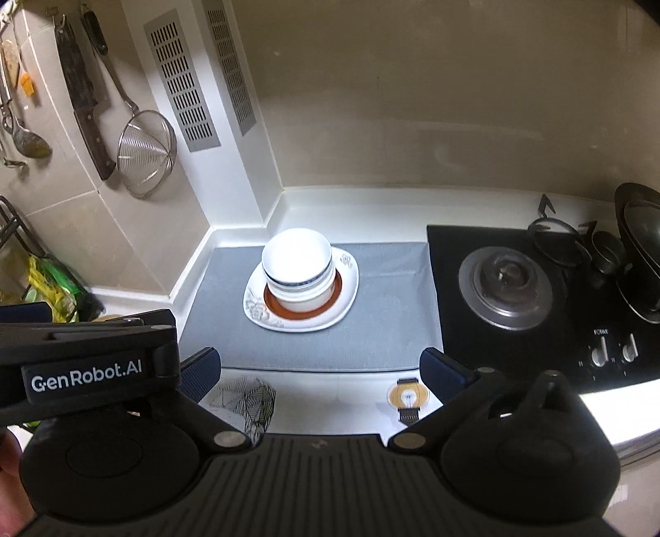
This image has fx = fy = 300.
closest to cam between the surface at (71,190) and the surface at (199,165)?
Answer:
the surface at (71,190)
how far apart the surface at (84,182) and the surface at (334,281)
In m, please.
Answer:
0.486 metres
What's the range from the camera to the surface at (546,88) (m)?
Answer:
0.429 metres
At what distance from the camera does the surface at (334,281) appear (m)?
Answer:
0.569 metres
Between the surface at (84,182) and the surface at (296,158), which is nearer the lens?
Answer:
the surface at (84,182)
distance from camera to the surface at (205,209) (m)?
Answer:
0.686 metres
